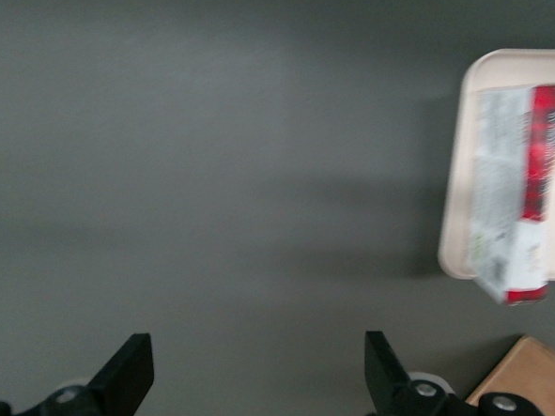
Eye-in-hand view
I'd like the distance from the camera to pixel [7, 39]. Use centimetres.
40.9 centimetres
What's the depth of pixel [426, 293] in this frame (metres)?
0.472 metres
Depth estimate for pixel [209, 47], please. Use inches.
15.9 inches
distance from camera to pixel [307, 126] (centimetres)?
42.2 centimetres
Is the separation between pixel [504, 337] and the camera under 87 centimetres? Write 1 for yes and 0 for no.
1
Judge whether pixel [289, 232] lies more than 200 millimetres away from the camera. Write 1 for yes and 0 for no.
1
